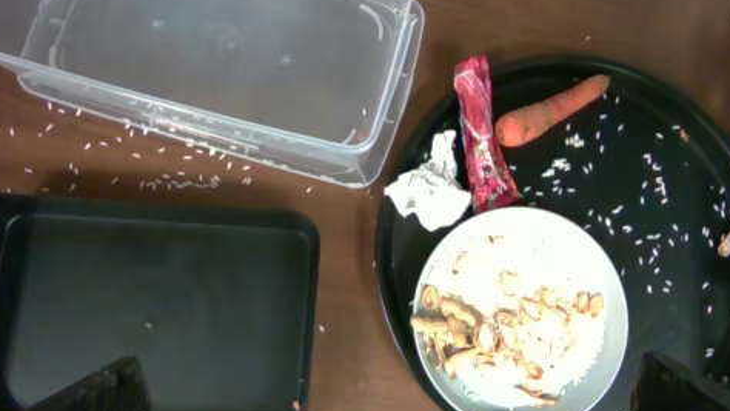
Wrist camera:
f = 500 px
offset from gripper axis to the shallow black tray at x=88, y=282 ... Left: 25 cm; down: 16 cm.
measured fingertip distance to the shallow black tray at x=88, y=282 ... 40 cm.
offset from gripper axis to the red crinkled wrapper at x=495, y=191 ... Right: 9 cm; down: 11 cm.
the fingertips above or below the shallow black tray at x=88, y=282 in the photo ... Below.
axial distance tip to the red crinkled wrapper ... 33 cm.
